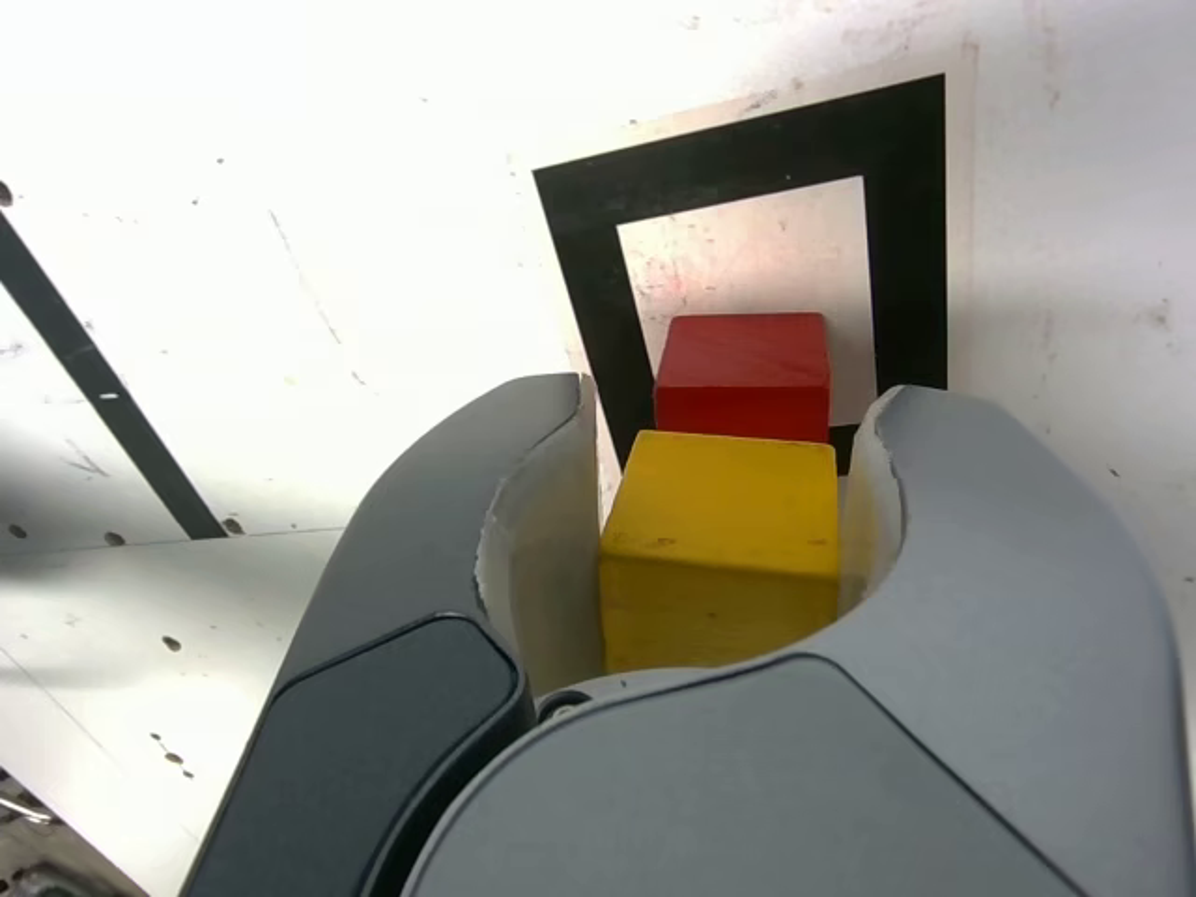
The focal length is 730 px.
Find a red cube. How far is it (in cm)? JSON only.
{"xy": [746, 374], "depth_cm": 17.2}
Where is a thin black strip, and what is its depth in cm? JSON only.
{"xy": [94, 374], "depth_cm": 25.7}
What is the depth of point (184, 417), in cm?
26.0
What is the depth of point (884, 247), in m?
0.180
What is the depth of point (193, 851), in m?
0.493
